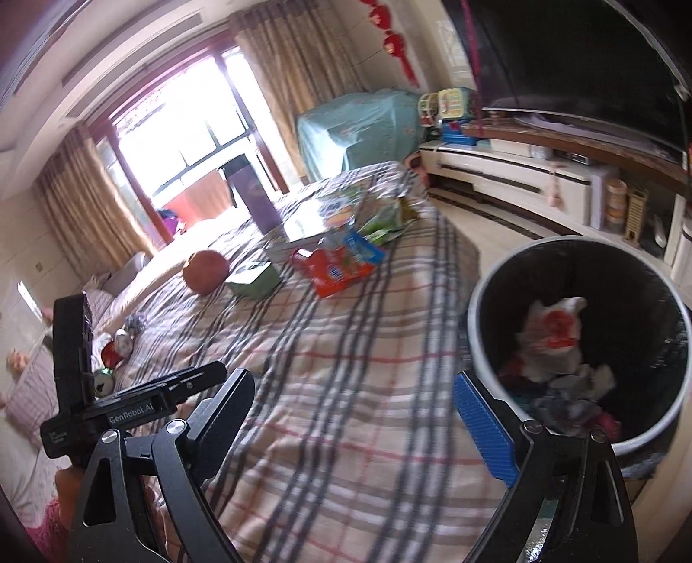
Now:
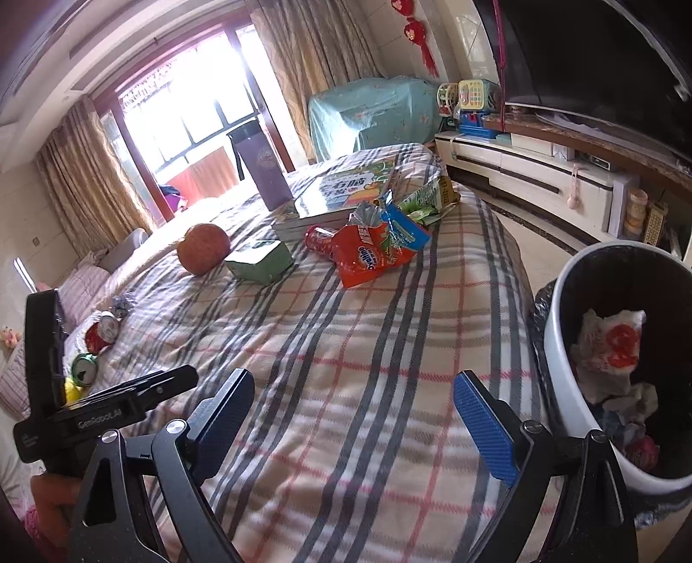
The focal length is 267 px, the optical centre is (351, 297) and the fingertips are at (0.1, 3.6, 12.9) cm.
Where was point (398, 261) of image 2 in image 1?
[361, 274]
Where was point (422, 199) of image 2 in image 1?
[385, 219]
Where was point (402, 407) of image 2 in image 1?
[357, 382]
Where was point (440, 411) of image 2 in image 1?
[385, 384]
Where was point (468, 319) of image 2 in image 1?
[410, 315]
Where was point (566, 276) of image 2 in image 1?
[494, 274]
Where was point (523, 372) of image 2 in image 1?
[448, 352]
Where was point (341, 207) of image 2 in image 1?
[320, 230]
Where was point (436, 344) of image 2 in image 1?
[384, 336]
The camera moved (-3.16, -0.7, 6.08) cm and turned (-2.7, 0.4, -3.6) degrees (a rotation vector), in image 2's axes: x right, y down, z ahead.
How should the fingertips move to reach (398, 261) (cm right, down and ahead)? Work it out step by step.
Match in image 1: (361, 274)
Lens distortion: small
Without the rotation = (361, 274) rotated by (2.7, -0.4, 3.6) degrees = (361, 262)
Shift in x = 361 − 398 = -37 px
Pixels from centre = 361 − 351 = 10 px
Depth = (focal length × move right − pixels from centre × move ahead) / shift = (267 × (-3.16) − 10 × 6.08) / (-37) = (-843.72 − 60.8) / (-37) = -904.52 / (-37) = 24.4 cm
Right of the camera = (x − centre x) × depth / focal length = (398 − 351) × 24.4 / 267 = 4.3 cm
Down from the camera = (y − centre y) × depth / focal length = (261 − 297) × 24.4 / 267 = -3.3 cm
Offset = (right, down, depth) − fingertips = (4.3, -3.3, 24.4) − (0.1, 3.6, 12.9) = (4.2, -6.9, 11.5) cm
Between the fingers? no
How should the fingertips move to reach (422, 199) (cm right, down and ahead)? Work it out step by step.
Match in image 1: (385, 219)
Lens distortion: too large to triangulate
Estimated depth ≈ 28.1 cm
Right of the camera ≈ 8.1 cm
Down from the camera ≈ -11.1 cm
Offset = (right, down, depth) − fingertips = (8.1, -11.1, 28.1) − (0.1, 3.6, 12.9) = (8.0, -14.7, 15.2) cm
Between the fingers? no
